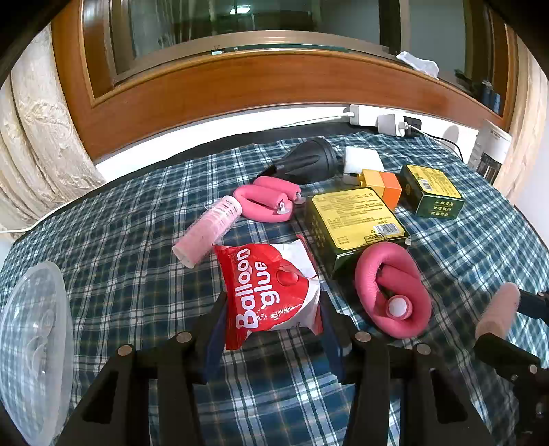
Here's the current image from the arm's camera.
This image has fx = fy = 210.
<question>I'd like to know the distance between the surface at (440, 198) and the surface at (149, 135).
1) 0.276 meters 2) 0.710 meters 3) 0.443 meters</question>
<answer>3</answer>
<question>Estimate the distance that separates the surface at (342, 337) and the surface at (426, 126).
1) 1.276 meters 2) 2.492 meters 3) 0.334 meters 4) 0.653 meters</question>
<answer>4</answer>
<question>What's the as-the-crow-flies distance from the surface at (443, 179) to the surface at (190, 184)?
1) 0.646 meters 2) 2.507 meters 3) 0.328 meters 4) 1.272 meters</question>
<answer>3</answer>
